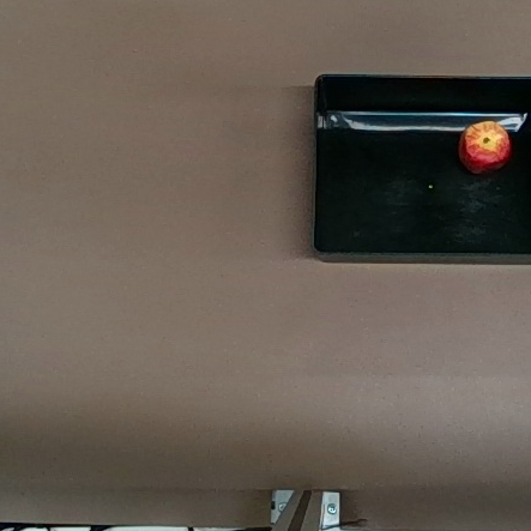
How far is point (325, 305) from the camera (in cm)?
104.4
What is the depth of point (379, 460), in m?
0.98
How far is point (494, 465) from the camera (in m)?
0.98
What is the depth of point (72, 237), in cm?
107.3
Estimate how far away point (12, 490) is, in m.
0.97
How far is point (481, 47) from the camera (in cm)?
116.6
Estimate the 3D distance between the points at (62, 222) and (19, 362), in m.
0.19
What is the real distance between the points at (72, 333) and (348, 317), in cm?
36.4
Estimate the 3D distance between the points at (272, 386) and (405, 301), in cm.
20.7
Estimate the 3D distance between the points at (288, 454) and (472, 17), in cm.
67.6
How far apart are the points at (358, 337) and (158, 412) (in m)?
0.28
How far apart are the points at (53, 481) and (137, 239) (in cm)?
31.7
